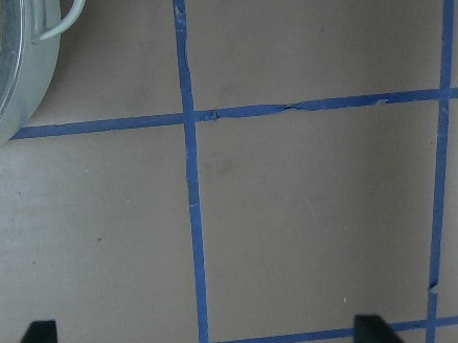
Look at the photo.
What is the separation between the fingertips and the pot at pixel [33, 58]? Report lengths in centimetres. 21.6 centimetres.
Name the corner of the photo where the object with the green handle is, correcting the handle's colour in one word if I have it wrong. White
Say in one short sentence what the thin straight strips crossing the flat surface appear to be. They appear to be strips of tape.
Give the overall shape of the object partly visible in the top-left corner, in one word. Round
